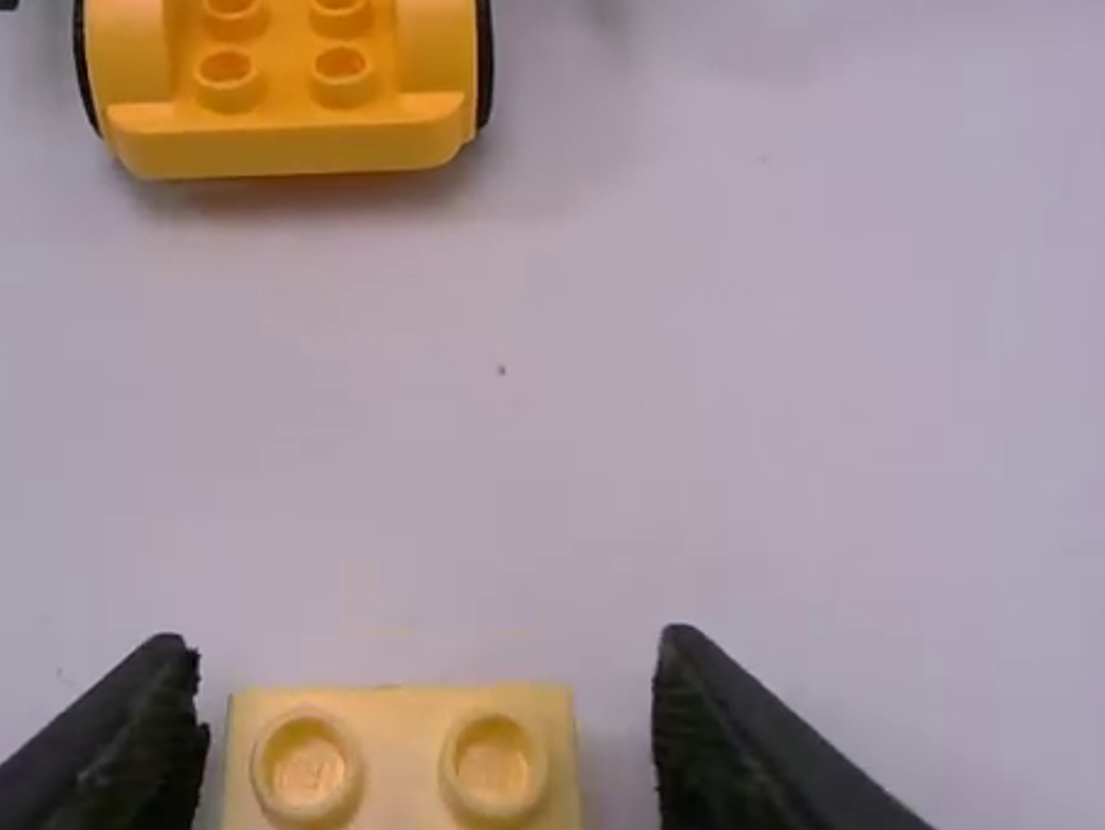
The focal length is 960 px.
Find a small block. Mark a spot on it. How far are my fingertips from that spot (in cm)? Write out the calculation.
Where the fingertips would meet: pixel (427, 684), depth ≈ 9.5 cm
Small block: pixel (398, 789), depth ≈ 8.2 cm
Forward = object depth - fingertip depth = 8.2 - 9.5 = -1.3 cm
Right of the fingertips ≈ -0.3 cm
Down from the fingertips ≈ 0.4 cm
Distance = sqrt(forward^2 + right^2 + down^2) = sqrt((-1.3)^2 + (-0.3)^2 + 0.4^2) = 1.4 cm
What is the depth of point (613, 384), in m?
0.132
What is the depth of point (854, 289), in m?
0.143
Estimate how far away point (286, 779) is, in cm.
8.3
